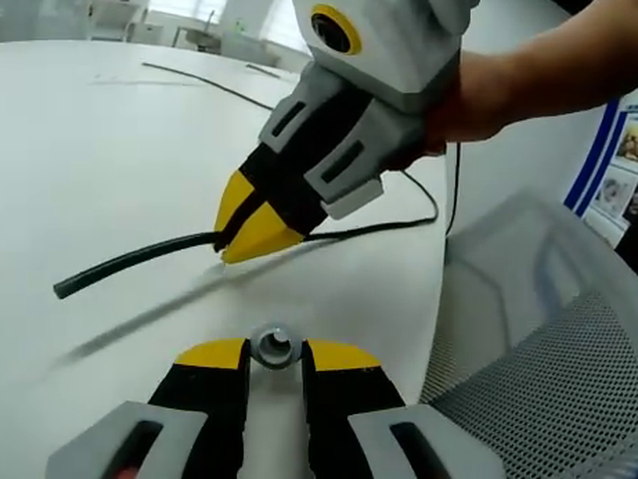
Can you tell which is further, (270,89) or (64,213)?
(270,89)

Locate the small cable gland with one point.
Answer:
(270,345)

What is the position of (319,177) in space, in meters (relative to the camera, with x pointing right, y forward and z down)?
(0.000, 0.148, -0.031)

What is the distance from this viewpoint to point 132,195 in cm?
19.1

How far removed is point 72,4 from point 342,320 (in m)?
1.25

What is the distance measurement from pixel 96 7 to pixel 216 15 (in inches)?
63.12

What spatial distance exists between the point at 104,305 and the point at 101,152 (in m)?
0.17

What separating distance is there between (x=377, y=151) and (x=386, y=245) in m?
0.19

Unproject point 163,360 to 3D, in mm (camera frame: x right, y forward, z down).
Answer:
(-71, 118, 61)

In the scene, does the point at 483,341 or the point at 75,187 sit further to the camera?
the point at 483,341

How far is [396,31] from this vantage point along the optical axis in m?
0.09

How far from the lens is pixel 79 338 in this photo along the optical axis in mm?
98

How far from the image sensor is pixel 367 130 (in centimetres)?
14.1

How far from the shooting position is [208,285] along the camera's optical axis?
0.17 m

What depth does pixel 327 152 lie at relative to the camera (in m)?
0.17

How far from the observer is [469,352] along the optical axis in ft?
0.75

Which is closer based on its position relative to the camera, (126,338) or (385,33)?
(385,33)

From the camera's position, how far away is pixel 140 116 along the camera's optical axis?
0.987ft
